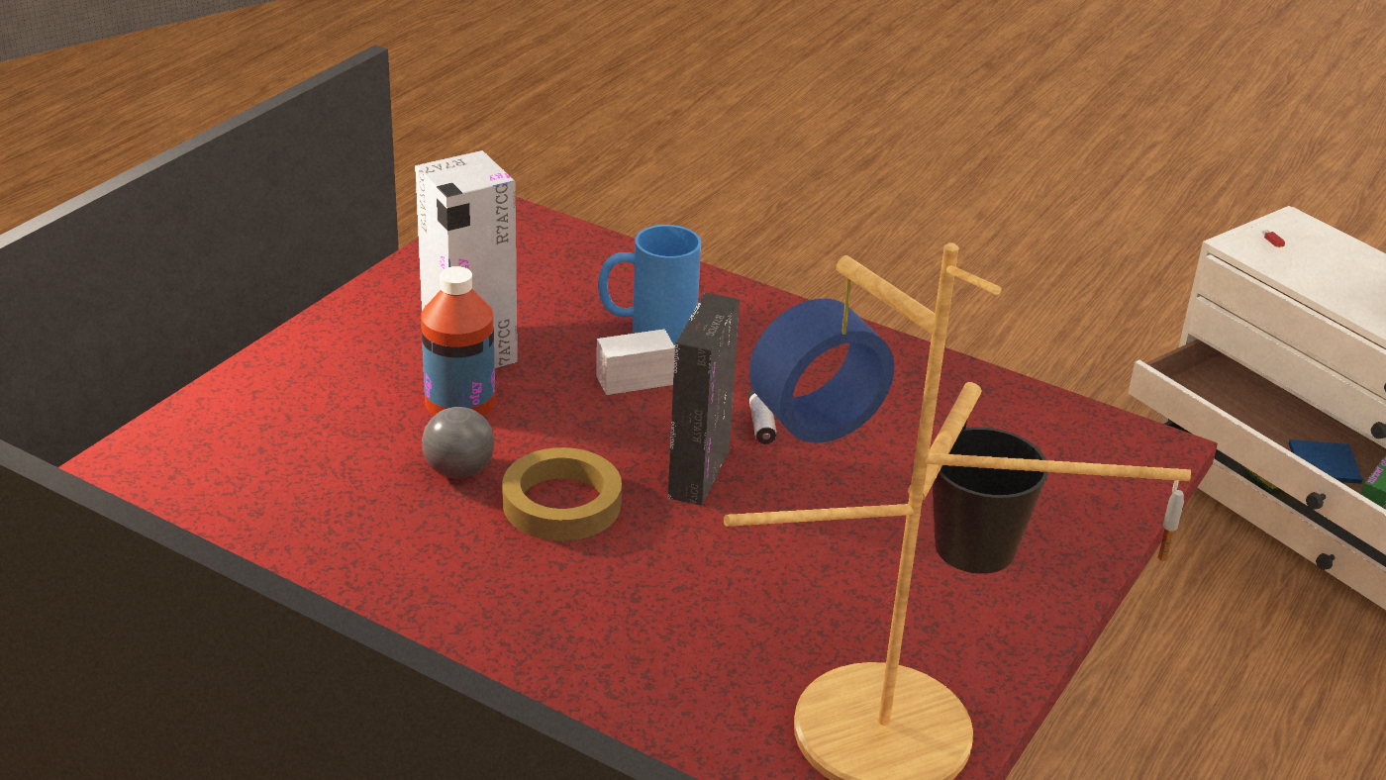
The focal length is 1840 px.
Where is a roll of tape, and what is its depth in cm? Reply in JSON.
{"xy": [561, 519], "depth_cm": 163.1}
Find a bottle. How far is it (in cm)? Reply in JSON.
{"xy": [457, 346], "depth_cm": 173.7}
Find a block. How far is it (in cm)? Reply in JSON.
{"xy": [635, 361], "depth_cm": 182.2}
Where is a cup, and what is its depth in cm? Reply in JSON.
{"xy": [981, 518], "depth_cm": 134.2}
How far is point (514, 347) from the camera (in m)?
1.863
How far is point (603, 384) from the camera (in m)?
1.838
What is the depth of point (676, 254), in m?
1.911
